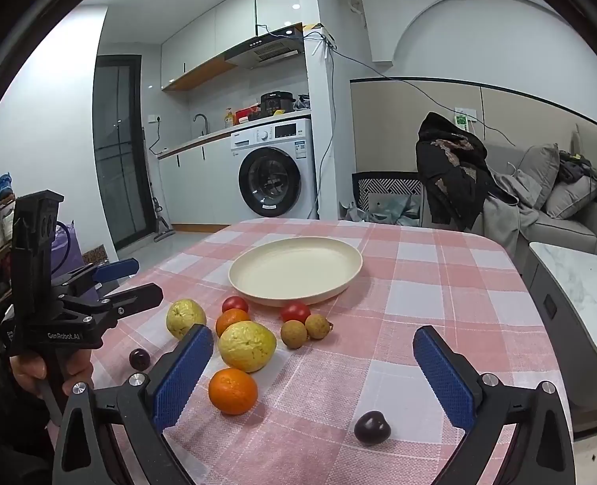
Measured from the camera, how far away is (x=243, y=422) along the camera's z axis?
0.532 ft

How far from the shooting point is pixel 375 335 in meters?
0.248

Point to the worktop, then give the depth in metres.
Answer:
(440, 272), 0.351 metres

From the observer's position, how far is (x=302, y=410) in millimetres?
172

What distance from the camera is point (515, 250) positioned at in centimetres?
88.8

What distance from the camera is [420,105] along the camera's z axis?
1.627 metres

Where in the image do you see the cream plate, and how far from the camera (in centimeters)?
(296, 272), 40.3 centimeters

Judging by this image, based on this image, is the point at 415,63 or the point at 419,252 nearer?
the point at 419,252

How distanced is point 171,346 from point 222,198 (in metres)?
2.007

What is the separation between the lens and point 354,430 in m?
0.138

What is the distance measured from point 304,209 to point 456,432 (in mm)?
1667

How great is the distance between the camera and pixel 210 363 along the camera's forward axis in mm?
230

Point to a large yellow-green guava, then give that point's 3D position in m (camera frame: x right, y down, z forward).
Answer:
(247, 346), at (-0.047, 0.092, 0.201)

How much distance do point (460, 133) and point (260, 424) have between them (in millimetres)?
1546

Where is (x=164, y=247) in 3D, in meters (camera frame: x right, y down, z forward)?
(-1.397, 0.024, 2.242)

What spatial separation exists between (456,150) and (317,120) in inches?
36.85

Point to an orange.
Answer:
(231, 319)

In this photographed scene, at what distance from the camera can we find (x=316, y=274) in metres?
0.389

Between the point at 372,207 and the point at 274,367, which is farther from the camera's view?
the point at 372,207

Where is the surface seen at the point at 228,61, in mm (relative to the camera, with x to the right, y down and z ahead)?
(-680, -1722, 1755)

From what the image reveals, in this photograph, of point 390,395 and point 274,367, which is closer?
point 390,395
